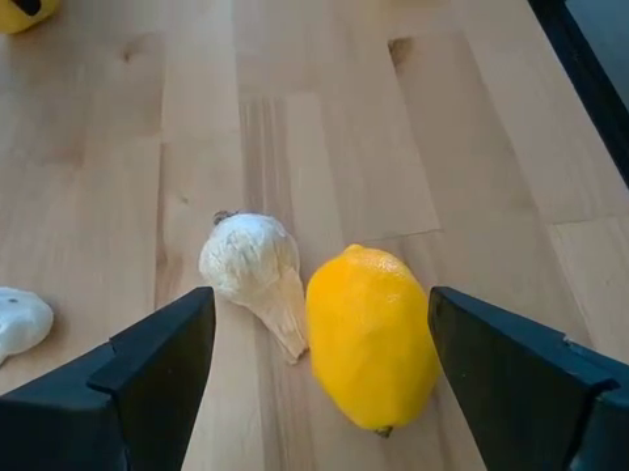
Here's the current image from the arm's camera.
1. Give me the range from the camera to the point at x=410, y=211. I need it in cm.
Roughly 21.2 centimetres from the viewpoint.
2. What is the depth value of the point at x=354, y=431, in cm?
The depth is 16.9 centimetres.
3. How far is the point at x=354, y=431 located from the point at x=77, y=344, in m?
Somewhere around 0.131 metres.
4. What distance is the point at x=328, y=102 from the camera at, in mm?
Estimated at 245 millimetres.
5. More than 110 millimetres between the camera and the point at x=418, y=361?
Yep
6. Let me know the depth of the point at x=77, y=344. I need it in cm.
Its depth is about 18.9 centimetres.
